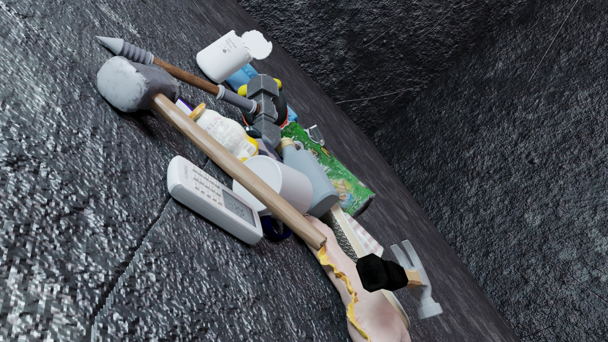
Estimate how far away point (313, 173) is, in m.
0.746
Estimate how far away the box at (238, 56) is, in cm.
93.9
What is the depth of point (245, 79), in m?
1.042
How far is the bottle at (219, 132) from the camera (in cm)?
62.5
